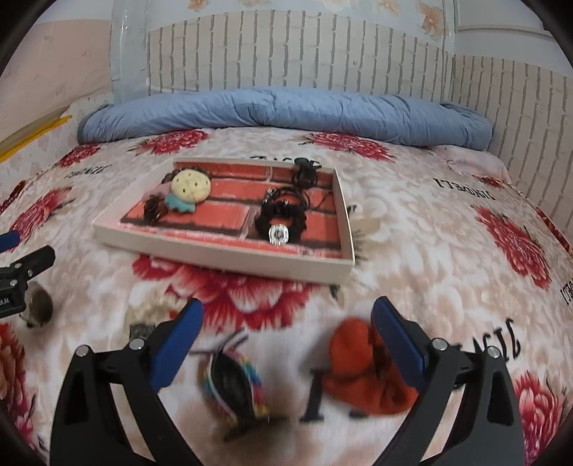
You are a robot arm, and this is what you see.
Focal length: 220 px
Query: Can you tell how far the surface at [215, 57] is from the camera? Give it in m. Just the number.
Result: 0.849
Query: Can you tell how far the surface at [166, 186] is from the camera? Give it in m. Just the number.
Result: 0.302
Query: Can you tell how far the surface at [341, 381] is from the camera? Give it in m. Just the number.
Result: 0.125
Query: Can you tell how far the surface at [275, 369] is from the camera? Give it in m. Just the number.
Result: 0.149
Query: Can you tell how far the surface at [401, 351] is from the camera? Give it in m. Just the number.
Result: 0.074
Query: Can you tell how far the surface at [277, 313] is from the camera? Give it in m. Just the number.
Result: 0.191
